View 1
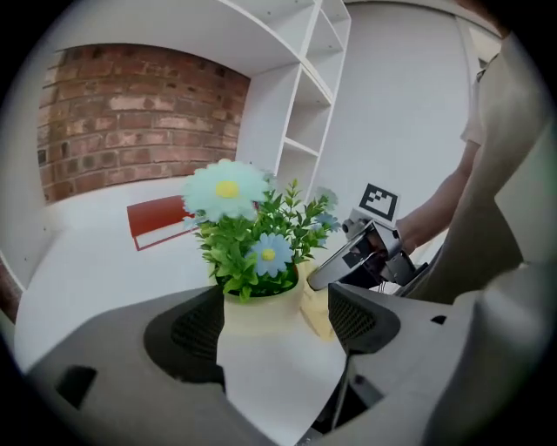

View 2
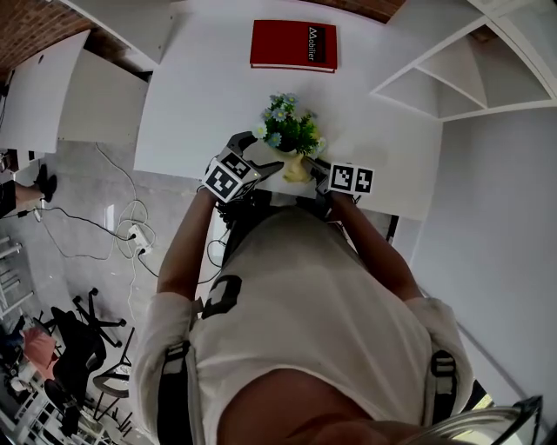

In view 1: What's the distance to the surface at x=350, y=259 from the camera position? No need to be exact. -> 161 millimetres
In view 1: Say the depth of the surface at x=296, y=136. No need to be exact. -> 595 millimetres
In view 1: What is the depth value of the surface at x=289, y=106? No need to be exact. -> 309 millimetres
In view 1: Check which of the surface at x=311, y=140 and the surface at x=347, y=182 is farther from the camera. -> the surface at x=347, y=182
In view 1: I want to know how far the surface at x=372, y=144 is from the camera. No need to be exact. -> 639 millimetres
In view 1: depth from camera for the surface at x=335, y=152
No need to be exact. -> 784 millimetres
